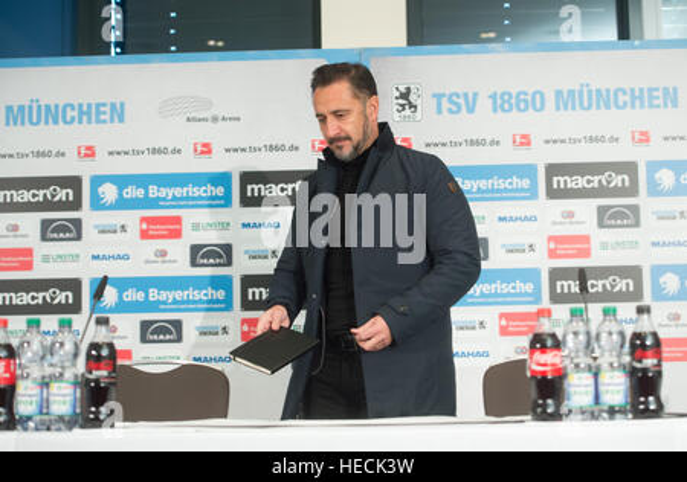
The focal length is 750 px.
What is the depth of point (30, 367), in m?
1.626
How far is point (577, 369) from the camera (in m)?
1.602
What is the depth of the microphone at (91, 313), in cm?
194.3
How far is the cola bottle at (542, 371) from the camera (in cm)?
169.3
